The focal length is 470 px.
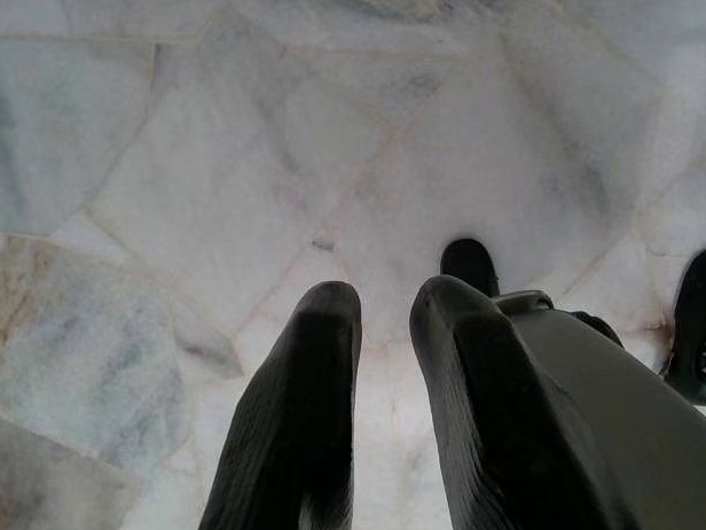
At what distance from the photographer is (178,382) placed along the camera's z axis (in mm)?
722

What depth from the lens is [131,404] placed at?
739mm

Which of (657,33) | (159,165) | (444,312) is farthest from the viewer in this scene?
(159,165)

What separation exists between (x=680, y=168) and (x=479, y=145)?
24.9 cm

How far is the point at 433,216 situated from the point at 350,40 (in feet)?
0.856

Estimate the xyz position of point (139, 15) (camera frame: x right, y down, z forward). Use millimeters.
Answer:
(-314, -366, 685)

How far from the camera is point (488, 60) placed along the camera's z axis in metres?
0.602

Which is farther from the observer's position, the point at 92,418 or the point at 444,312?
the point at 92,418

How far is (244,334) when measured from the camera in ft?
2.281

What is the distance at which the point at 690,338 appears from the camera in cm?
57.8

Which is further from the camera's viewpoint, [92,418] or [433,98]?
[92,418]

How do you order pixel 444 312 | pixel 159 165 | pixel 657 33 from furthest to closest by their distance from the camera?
pixel 159 165, pixel 657 33, pixel 444 312

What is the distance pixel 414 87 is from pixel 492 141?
0.125 meters

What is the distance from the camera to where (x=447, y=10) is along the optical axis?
60.7 centimetres

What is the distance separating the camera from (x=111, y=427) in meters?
0.749

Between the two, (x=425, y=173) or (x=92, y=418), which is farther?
(x=92, y=418)

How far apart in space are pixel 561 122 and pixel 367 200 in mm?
268

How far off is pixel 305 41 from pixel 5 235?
56.7cm

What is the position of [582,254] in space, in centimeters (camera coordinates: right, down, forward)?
(30.0, -1.4, 60.9)

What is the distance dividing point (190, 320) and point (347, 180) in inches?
12.49

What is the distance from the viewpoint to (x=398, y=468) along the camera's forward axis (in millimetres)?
672

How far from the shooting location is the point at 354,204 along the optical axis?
64.6 cm

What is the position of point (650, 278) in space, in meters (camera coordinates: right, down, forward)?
(0.383, 0.017, 0.599)
